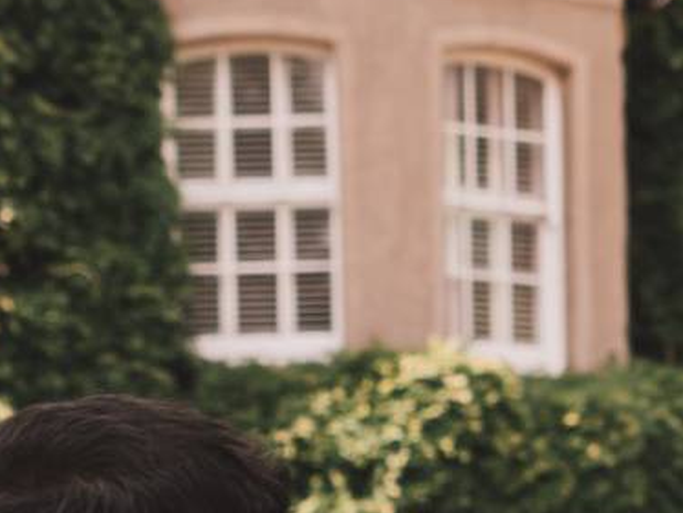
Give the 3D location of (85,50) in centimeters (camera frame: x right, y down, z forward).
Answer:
(-145, -117, 1641)

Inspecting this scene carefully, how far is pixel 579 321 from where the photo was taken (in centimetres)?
1799

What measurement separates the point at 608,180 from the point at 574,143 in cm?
36

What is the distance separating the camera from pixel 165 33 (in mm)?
16791

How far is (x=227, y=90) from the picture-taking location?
56.4 ft

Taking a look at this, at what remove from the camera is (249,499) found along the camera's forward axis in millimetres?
2710

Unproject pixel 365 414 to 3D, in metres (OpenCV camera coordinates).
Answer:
(0.13, 0.90, 16.23)

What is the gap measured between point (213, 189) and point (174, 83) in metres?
0.67

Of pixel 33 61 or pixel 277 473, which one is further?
pixel 33 61

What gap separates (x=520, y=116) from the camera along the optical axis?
18077mm

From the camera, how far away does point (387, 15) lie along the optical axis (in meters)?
17.2

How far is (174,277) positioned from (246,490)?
1396 centimetres

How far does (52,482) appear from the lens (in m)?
2.67

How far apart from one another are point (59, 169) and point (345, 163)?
1.83 meters

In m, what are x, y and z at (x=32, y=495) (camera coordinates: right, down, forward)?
(-0.29, 0.22, 2.66)

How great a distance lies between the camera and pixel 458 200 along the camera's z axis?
17.5 meters

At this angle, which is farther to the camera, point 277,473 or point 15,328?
point 15,328

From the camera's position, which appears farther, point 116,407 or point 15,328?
point 15,328

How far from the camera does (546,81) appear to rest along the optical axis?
18.2 metres

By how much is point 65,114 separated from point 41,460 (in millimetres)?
13598

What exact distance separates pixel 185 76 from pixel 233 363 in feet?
5.74
